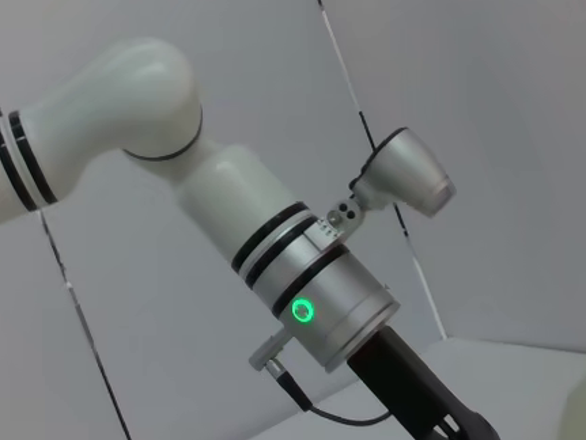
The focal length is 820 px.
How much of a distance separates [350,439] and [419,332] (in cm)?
24.6

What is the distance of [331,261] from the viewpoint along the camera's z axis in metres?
0.490

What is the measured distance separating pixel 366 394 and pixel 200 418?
19.1 centimetres

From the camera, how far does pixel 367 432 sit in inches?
32.54

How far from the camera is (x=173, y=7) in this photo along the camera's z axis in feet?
3.149

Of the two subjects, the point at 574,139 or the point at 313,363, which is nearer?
the point at 574,139

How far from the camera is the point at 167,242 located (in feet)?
3.109

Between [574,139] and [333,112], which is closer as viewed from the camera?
[574,139]

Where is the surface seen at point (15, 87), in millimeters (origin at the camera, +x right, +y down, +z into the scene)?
(-301, -145, 900)

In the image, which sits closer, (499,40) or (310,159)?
(499,40)

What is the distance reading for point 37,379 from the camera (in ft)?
2.952

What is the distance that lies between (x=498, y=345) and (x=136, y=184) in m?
0.450

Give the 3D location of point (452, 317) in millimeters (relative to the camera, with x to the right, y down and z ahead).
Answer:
(196, 119, 1018)

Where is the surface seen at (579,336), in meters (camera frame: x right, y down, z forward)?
(0.286, 0.116, 0.827)

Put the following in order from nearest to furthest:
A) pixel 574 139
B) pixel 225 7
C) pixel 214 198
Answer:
pixel 214 198, pixel 574 139, pixel 225 7

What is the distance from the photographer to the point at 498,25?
30.23 inches

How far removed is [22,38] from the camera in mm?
904

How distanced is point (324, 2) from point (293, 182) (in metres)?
0.229

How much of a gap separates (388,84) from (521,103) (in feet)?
0.704

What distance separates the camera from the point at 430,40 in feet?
2.833

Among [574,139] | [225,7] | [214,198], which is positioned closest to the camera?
[214,198]

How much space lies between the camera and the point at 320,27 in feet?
3.333
